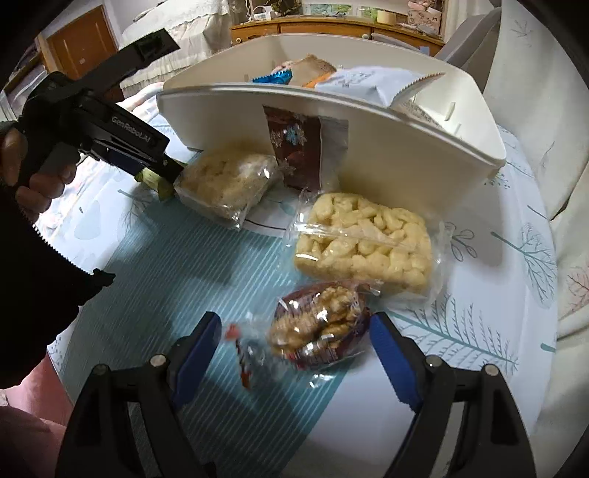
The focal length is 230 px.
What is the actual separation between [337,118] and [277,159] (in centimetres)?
5.8

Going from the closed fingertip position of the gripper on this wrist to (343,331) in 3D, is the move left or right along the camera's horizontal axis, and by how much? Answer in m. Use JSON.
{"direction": "right", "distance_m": 0.024}

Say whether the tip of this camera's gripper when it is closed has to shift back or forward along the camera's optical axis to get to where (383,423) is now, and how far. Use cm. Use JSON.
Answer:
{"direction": "back", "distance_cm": 2.7}

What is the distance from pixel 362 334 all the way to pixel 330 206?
0.082m

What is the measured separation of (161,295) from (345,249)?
0.140 metres

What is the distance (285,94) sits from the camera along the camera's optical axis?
4.20 inches

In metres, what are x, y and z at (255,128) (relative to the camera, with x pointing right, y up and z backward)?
(-0.029, 0.091, -0.143)

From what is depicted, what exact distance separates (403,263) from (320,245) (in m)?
0.049

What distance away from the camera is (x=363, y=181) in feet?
0.446

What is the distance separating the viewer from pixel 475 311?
0.407 feet

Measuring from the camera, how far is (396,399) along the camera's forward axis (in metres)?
0.108

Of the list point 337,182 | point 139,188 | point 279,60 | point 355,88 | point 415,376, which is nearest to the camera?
point 415,376

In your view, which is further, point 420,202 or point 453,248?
point 453,248

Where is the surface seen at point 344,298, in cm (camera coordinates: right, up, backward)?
(2.6, -2.3, -11.3)

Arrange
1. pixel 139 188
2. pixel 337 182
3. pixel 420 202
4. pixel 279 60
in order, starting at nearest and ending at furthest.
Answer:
pixel 420 202 → pixel 337 182 → pixel 139 188 → pixel 279 60

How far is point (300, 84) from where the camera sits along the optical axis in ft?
0.553

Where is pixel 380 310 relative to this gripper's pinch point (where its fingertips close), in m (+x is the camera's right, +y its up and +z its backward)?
(0.054, 0.000, -0.006)

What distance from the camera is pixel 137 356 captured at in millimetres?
130

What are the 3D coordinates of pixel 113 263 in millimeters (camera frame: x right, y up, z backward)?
(-179, -11, -169)

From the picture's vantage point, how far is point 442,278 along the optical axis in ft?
0.456

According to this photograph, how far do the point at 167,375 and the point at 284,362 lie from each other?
77 mm

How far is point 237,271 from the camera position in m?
0.155

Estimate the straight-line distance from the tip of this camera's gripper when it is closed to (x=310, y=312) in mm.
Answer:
19

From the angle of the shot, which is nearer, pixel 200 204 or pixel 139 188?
pixel 200 204

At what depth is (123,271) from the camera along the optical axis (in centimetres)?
16.4

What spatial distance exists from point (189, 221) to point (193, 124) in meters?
0.096

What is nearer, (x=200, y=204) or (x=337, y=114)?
(x=337, y=114)
